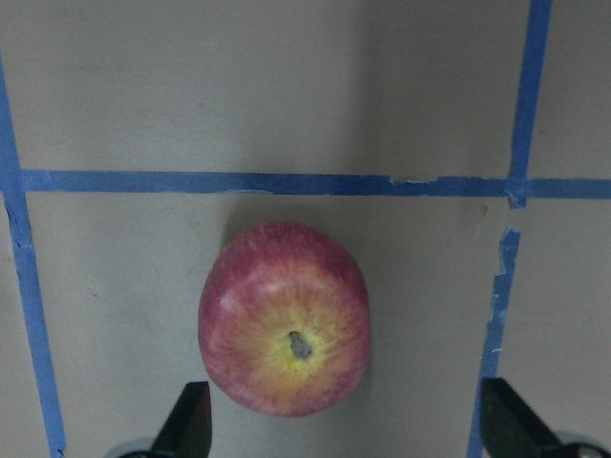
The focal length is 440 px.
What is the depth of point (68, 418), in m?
0.241
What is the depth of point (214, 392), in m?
0.242
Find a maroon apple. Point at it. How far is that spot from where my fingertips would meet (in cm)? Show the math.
Where the fingertips would meet: pixel (342, 389), depth ≈ 16.0 cm
Maroon apple: pixel (284, 304), depth ≈ 16.1 cm
Ahead = object depth - fingertip depth = 16.1 - 16.0 = 0.1 cm
Right of the fingertips ≈ -2.1 cm
Down from the fingertips ≈ -3.0 cm
Distance = √(ahead² + right² + down²) = √(0.1² + (-2.1)² + (-3.0)²) = 3.7 cm
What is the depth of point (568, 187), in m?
0.217
